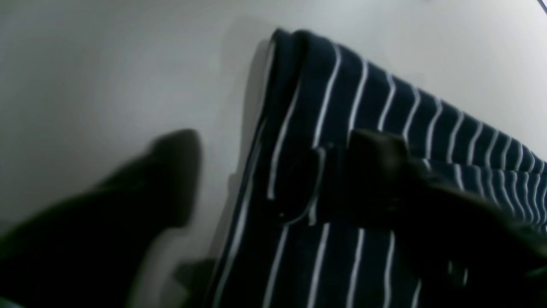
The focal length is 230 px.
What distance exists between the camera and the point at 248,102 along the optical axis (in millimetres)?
115

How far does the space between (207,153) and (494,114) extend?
304mm

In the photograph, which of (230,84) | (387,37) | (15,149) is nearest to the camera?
(15,149)

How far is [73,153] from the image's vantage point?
87 mm

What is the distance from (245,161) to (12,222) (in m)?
0.085

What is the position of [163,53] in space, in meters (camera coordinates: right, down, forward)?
(-0.052, -0.047, 0.105)

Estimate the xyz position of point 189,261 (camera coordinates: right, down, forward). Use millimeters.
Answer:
(-40, 48, 105)

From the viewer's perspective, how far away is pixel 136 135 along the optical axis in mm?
97

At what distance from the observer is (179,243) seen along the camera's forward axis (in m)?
0.104

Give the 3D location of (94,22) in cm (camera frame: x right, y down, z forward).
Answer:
(-7.6, -5.6, 9.5)

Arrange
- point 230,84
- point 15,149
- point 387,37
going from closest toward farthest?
1. point 15,149
2. point 230,84
3. point 387,37

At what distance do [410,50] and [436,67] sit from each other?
3.6cm

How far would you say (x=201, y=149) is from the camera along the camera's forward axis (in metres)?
0.109

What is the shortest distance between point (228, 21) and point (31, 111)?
0.302ft

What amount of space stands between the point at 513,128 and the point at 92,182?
388mm

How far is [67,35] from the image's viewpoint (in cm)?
9.0

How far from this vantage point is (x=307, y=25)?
5.77 inches

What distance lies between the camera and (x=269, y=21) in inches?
5.23

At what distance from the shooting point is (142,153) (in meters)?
0.097

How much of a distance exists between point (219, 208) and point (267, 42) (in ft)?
0.298

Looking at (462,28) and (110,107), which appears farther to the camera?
(462,28)

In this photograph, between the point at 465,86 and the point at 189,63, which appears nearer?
the point at 189,63

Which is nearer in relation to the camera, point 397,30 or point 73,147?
point 73,147
